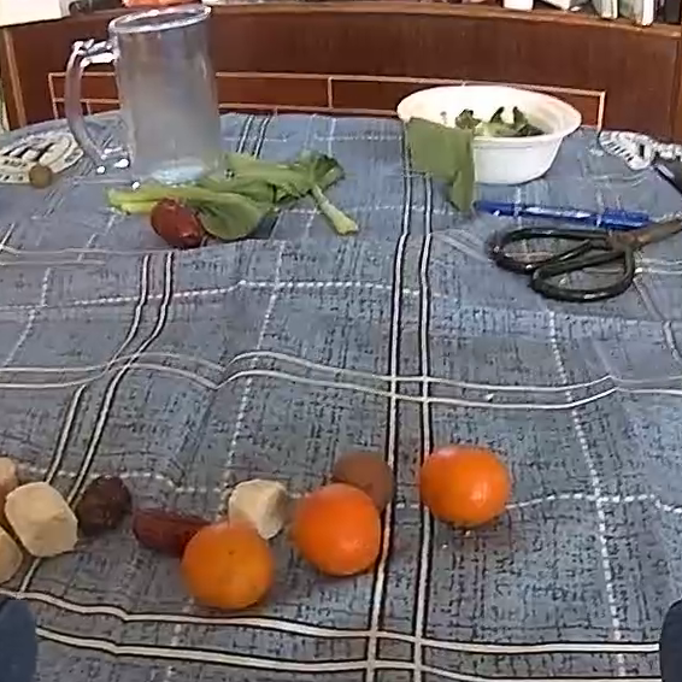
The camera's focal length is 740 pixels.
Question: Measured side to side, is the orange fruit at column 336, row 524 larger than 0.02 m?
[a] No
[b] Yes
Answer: b

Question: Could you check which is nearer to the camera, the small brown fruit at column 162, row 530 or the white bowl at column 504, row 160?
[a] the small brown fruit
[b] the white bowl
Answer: a

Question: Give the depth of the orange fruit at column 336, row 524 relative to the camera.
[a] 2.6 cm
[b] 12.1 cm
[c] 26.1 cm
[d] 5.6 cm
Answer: c

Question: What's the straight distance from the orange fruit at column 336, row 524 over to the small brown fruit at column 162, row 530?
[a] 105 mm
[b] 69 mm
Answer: b

